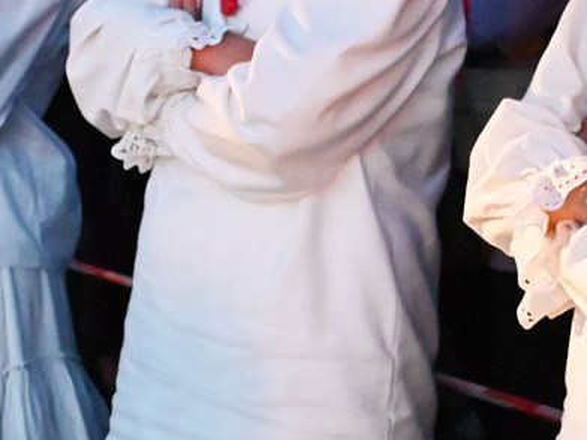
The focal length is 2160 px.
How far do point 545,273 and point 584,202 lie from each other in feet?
0.44

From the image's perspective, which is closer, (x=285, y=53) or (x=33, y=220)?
(x=285, y=53)

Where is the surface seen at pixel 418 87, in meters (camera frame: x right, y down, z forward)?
(0.25, -0.26, 4.26)

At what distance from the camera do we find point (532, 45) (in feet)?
15.8

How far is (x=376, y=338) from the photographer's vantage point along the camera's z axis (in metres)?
4.20

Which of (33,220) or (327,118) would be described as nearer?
(327,118)

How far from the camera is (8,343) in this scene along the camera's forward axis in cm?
499

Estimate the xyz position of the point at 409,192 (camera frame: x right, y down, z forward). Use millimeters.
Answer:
(230, -55, 4290)

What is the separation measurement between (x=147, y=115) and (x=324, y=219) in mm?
406

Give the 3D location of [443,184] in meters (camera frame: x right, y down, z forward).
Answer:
(0.31, -0.07, 4.45)

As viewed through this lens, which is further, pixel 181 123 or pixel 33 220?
pixel 33 220

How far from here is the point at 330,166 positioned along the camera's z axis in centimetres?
416

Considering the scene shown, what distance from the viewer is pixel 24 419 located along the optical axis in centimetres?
495

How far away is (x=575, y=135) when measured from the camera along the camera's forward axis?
12.6 ft

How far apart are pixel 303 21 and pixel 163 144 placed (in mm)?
405

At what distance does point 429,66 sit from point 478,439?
1034 mm

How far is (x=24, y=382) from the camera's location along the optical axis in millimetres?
4991

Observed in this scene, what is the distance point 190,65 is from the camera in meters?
4.21

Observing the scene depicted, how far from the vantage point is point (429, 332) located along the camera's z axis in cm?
435

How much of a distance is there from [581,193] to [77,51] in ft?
4.09

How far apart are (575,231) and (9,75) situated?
1.82 m
